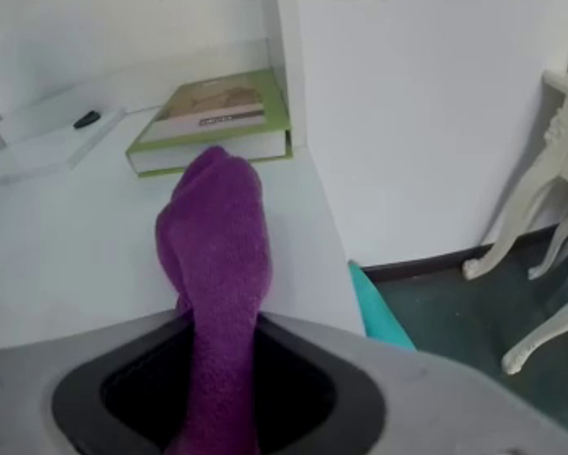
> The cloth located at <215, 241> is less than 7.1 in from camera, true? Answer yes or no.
yes
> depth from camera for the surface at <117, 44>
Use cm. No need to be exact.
29 cm from the camera.
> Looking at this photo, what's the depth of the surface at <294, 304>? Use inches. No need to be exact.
Its depth is about 5 in.
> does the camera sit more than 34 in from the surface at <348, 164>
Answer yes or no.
no
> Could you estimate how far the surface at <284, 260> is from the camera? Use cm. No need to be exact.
I'd estimate 15 cm.
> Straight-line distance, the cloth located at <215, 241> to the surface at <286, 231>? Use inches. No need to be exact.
Looks like 3 in.
